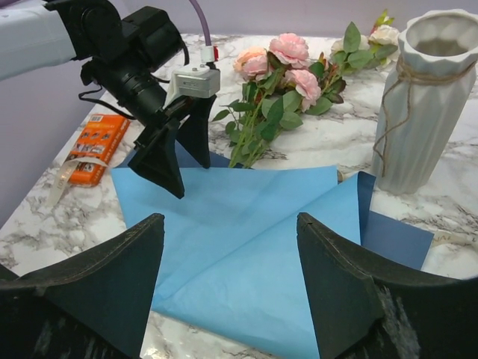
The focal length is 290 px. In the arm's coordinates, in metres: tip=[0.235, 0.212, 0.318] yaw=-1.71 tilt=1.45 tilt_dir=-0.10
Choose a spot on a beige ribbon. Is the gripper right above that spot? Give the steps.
Beige ribbon: at (407, 75)
Going straight down, the gripper lands at: (292, 304)
Gap right in the picture ≈ 0.147 m
Gap up in the picture ≈ 0.169 m
Picture right, in the arm's axes = (cos(yaw), sin(yaw)) = (cos(-1.71), sin(-1.71)) = (-0.139, -0.990)
Picture up, in the arm's axes = (-sin(yaw), cos(yaw)) = (0.990, -0.139)
Move = gap right × picture right + gap up × picture up = 0.147 × (-0.139, -0.990) + 0.169 × (0.990, -0.139) = (0.147, -0.169) m
Target = tip + move = (0.235, 0.212) + (0.147, -0.169) = (0.382, 0.043) m
Length of the move = √(0.147² + (-0.169)²) = 0.224 m
Lined up (within 0.02 m)? 0.224 ≥ 0.02, so no
